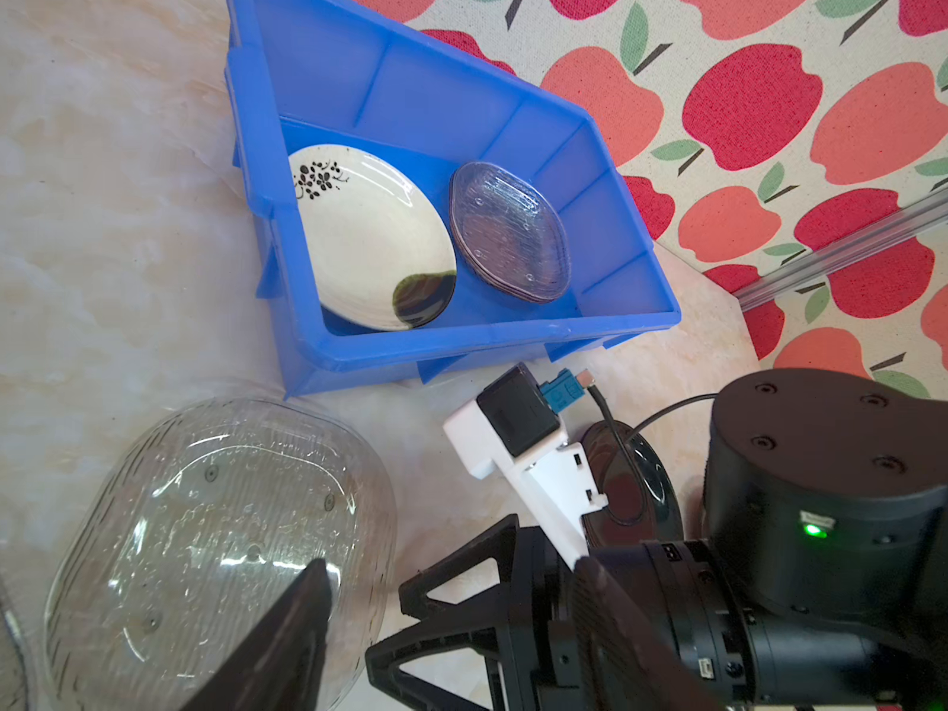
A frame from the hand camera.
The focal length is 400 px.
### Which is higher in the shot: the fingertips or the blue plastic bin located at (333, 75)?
The blue plastic bin located at (333, 75).

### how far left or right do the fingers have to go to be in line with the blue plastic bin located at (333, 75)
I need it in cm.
8.7 centimeters to the left.

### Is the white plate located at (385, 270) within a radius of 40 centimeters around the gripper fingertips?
Yep.

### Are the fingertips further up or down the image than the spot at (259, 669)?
Up.

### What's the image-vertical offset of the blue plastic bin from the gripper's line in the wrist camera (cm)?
12.6 centimeters up.

